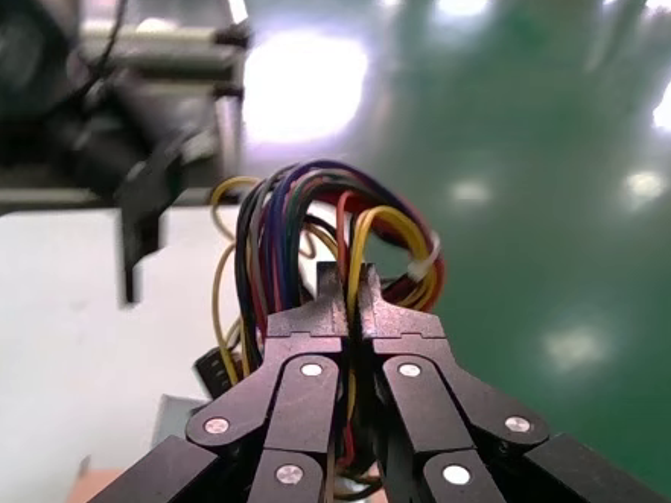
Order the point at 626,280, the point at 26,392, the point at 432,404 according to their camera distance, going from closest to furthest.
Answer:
the point at 432,404 → the point at 26,392 → the point at 626,280

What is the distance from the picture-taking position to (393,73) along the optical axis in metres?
3.137

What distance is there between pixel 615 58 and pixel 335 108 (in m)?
1.737

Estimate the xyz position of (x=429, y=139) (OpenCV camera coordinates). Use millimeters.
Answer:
(378, -455, 2740)

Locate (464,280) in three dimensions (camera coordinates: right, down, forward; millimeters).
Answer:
(402, 92, 2103)

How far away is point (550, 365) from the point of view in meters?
1.882

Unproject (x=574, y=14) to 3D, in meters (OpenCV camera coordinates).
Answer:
(1.404, -1.400, 4.040)

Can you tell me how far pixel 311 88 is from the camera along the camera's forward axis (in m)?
2.904

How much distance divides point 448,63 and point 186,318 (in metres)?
2.703

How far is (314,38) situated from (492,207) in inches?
55.98

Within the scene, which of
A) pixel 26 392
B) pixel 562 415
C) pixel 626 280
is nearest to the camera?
pixel 26 392

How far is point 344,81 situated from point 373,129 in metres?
0.395

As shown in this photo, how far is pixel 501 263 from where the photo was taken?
86.17 inches

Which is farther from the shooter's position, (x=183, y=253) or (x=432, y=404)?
(x=183, y=253)

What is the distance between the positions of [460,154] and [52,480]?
2.228 metres

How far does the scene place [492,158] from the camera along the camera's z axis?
268.4 centimetres

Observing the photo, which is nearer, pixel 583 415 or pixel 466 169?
pixel 583 415

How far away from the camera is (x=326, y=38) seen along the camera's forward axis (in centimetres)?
333.1

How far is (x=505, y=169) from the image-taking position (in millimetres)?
2642

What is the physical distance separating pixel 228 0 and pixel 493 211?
1.305 metres

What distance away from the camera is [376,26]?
3.521m

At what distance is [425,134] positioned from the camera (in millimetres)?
2763

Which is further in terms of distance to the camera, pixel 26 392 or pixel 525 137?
pixel 525 137
